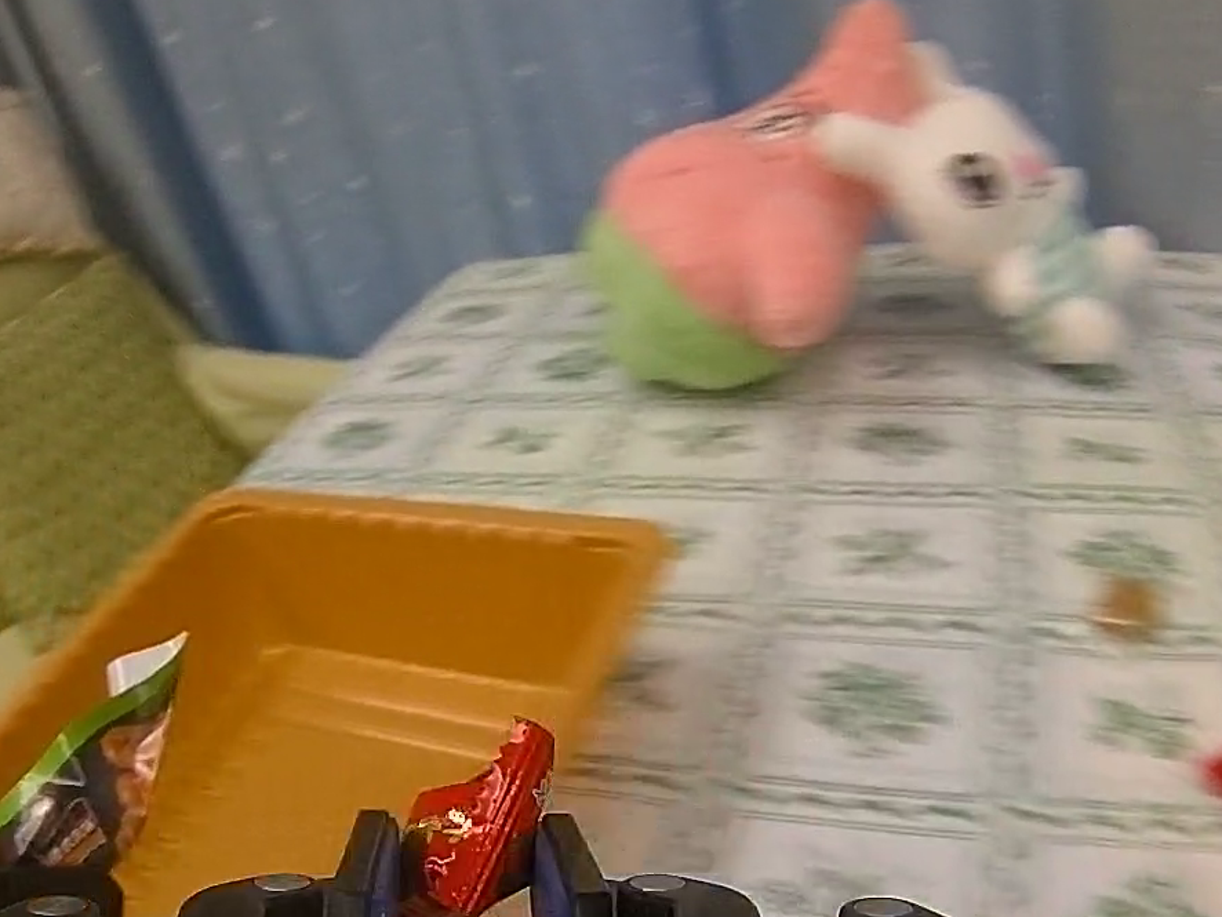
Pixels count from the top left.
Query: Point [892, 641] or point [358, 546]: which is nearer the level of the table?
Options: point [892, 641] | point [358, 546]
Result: point [892, 641]
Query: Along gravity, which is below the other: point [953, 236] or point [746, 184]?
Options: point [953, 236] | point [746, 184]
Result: point [953, 236]
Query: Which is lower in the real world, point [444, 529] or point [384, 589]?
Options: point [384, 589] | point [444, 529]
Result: point [384, 589]
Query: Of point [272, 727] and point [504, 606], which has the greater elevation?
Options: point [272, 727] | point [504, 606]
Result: point [504, 606]
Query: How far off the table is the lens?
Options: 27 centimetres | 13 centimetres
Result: 27 centimetres
